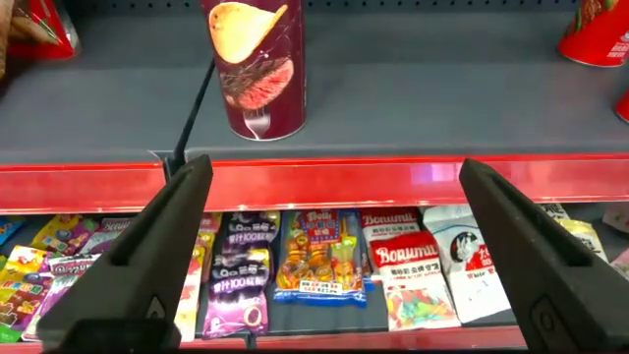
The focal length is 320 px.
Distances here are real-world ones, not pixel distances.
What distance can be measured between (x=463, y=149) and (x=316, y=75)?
16.1cm

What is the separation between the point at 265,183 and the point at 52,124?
19.2 centimetres

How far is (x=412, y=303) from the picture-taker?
564mm

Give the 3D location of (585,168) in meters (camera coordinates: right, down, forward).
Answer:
(0.210, -0.011, 0.247)

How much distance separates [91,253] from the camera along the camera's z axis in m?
0.620

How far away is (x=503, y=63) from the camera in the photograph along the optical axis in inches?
13.67

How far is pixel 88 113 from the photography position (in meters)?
0.281

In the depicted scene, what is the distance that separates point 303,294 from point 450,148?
404mm

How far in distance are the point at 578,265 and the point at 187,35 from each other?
43.6 centimetres

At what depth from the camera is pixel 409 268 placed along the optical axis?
23.04 inches

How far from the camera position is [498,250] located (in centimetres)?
10.1

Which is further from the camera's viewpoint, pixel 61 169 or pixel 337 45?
pixel 337 45

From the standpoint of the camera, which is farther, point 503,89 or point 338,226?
point 338,226

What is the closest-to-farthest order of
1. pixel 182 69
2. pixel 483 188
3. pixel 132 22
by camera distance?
pixel 483 188 → pixel 182 69 → pixel 132 22

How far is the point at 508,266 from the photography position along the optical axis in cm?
9.6

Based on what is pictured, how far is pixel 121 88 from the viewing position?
0.310 meters

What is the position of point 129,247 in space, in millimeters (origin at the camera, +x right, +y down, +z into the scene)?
(-47, 16, 82)

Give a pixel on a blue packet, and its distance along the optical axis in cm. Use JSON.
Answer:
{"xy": [319, 257], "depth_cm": 60.1}
